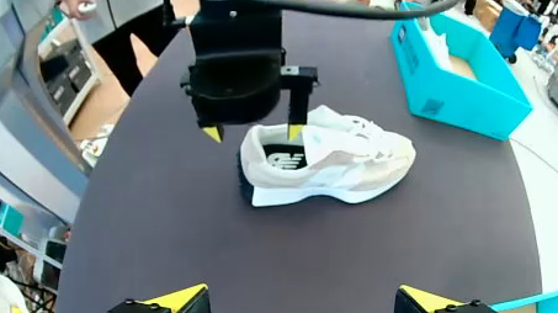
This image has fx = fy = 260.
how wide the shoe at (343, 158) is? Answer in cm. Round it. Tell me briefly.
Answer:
The true width of the shoe at (343, 158) is 13 centimetres.
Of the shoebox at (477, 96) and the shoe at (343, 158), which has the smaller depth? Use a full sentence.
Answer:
In the comparison between the shoebox at (477, 96) and the shoe at (343, 158), the closer to the camera is the shoe.
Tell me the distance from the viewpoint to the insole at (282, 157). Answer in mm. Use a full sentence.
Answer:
The distance from the camera to the insole at (282, 157) is 387 millimetres.
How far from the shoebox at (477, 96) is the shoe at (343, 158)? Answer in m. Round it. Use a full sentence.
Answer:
Taking depth into account, the shoe at (343, 158) and the shoebox at (477, 96) are 0.37 metres apart.
